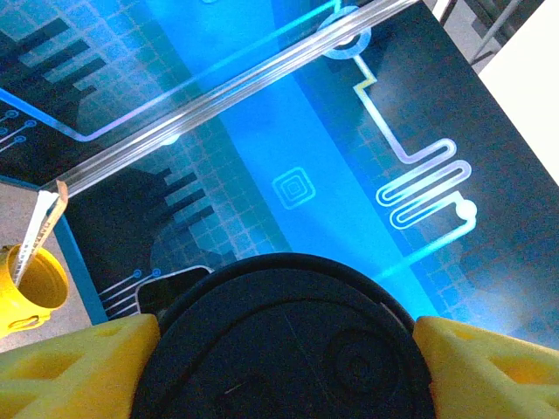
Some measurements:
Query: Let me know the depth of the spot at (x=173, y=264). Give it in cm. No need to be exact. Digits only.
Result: 73
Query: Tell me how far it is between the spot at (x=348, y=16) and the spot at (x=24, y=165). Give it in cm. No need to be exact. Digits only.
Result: 74
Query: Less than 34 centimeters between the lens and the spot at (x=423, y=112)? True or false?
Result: False.
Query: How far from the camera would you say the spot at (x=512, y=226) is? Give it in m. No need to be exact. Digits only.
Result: 0.65
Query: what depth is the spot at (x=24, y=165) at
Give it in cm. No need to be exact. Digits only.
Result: 66
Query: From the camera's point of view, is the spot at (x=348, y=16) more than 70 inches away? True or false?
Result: False.
